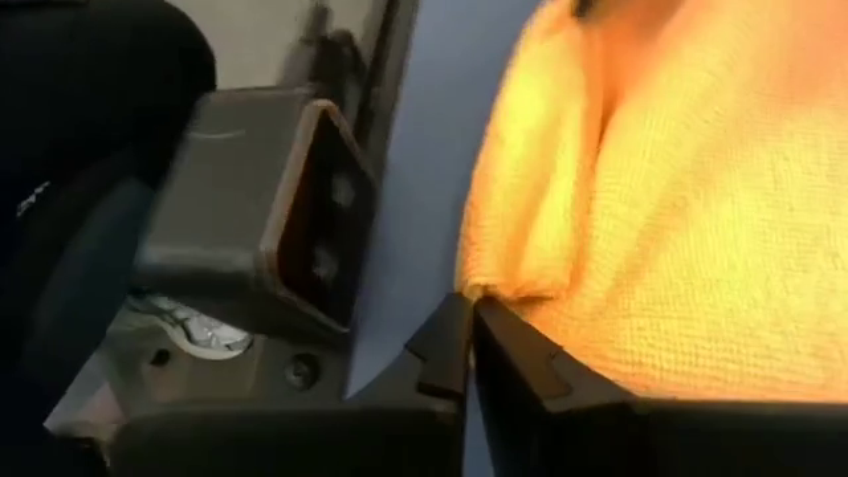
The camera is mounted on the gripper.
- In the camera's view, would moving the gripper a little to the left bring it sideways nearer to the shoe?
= yes
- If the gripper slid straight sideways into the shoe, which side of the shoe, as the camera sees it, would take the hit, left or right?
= right
